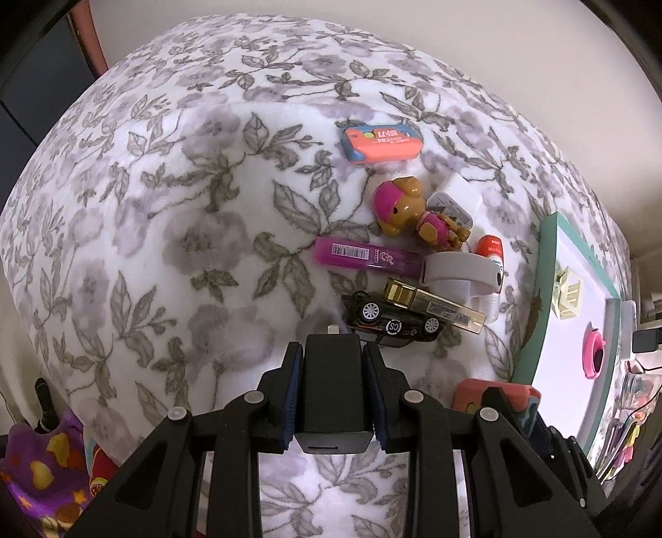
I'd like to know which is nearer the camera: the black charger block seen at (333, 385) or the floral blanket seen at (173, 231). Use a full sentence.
Of the black charger block seen at (333, 385) and the floral blanket seen at (173, 231), nearest the camera position is the black charger block.
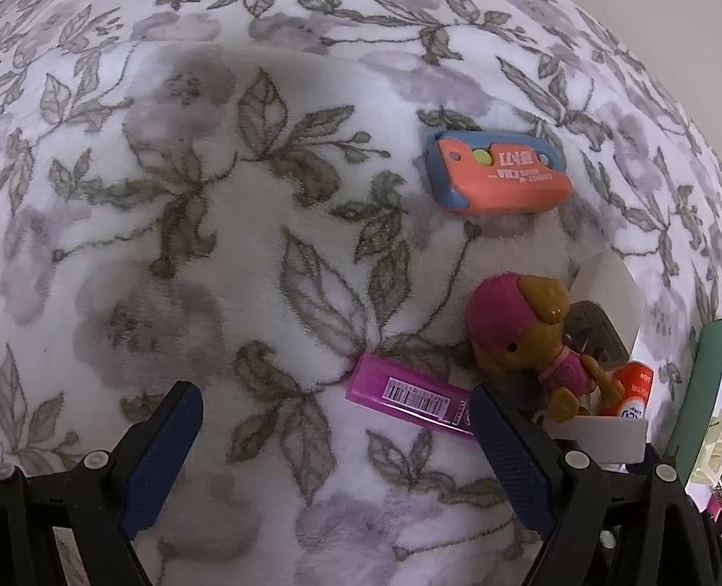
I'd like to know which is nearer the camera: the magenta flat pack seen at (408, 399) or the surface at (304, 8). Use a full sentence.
Of the magenta flat pack seen at (408, 399) and the surface at (304, 8), nearest the camera position is the magenta flat pack seen at (408, 399).
